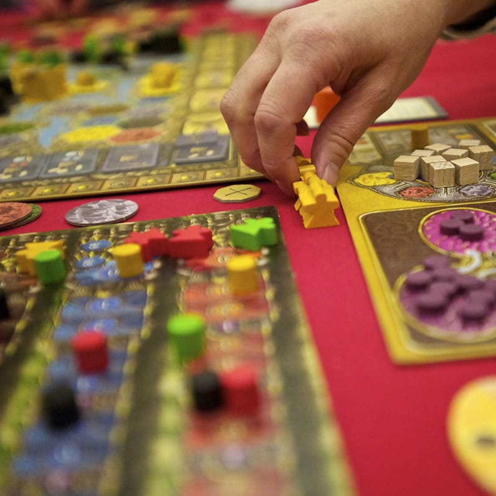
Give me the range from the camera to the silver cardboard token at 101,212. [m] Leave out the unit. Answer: 0.419
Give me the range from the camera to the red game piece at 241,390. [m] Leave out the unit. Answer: 0.296
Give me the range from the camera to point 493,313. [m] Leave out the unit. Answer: 0.323
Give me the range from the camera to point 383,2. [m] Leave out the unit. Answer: 0.411
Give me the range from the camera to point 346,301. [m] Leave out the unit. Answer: 0.343
